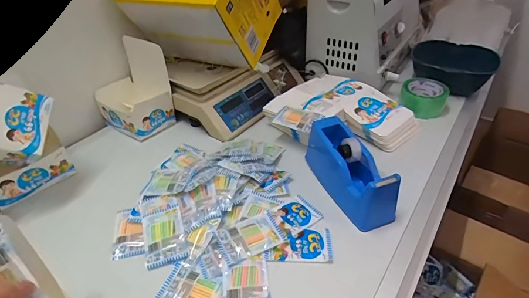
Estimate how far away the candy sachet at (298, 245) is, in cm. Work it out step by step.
Edges: (264, 252), (332, 251)
Real size: about 10.4 cm
Size in pixels = sqrt((332 - 264)^2 + (252 - 251)^2) = 68 px
Focal length: about 330 px
Distance from the camera = focal length * real size / size in pixels = 330 * 10.4 / 68 = 50.5 cm
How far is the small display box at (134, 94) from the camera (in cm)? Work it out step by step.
Edges: (136, 38), (136, 140)
Real size: about 23.3 cm
Size in pixels = 140 - 38 = 102 px
Distance from the camera = focal length * real size / size in pixels = 330 * 23.3 / 102 = 75.4 cm
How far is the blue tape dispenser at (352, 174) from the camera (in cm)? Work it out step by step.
Edges: (310, 132), (395, 219)
Real size: about 21.2 cm
Size in pixels = sqrt((395 - 310)^2 + (219 - 132)^2) = 122 px
Distance from the camera = focal length * real size / size in pixels = 330 * 21.2 / 122 = 57.3 cm
